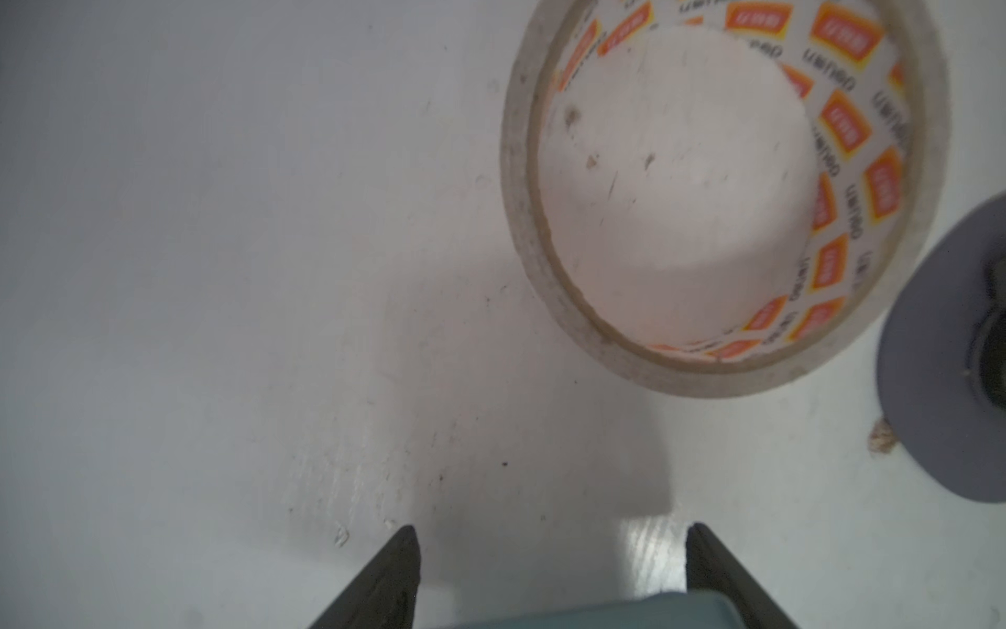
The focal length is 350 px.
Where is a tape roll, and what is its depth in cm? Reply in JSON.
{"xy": [867, 40], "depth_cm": 7.4}
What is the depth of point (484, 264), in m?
0.097
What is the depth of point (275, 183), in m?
0.092
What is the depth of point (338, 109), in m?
0.091
